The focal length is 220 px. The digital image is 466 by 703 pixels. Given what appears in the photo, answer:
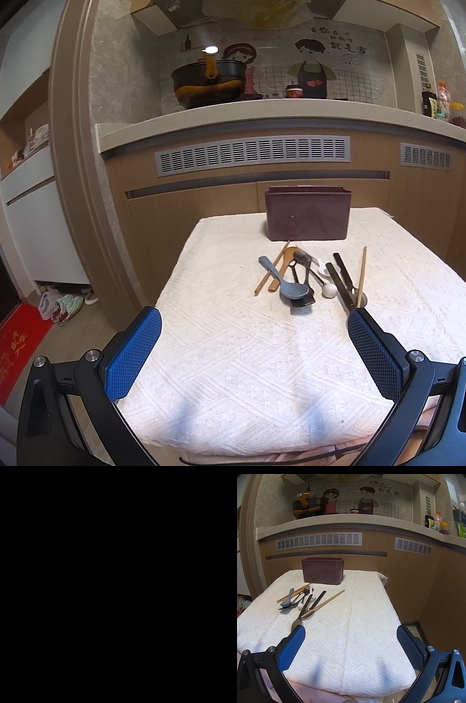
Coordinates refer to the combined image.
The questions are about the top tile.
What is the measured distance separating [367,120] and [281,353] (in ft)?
2.097

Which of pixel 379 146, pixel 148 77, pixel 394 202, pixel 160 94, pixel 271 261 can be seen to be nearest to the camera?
pixel 271 261

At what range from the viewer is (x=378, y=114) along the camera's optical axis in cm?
47.4

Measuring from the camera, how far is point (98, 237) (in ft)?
2.061

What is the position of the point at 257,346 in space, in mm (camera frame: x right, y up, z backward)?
(27, -133, -235)

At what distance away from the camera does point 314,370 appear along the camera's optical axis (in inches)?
7.49

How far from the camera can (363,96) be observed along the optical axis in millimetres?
907

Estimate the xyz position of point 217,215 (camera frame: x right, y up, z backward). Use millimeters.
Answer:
(-47, 56, -691)

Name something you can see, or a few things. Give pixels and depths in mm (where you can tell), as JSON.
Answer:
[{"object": "pan", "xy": [209, 83], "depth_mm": 659}, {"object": "grey spoon", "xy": [284, 281], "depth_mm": 330}, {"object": "white-clothed table", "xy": [253, 358], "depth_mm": 220}, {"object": "red mat", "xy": [5, 354]}, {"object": "wooden kitchen counter", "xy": [288, 118], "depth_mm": 547}, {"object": "dark maroon box", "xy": [307, 217], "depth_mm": 440}]

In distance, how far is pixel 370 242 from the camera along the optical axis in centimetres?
41.5

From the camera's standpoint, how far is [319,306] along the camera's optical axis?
27.8 cm

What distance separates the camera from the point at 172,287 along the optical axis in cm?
36.6

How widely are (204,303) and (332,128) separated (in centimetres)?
57.1

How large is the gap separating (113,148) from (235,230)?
0.490 metres

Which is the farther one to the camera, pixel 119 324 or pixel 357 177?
pixel 119 324

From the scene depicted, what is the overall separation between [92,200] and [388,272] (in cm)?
77.9

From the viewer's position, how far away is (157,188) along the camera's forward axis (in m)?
0.681

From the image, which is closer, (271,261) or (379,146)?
(271,261)
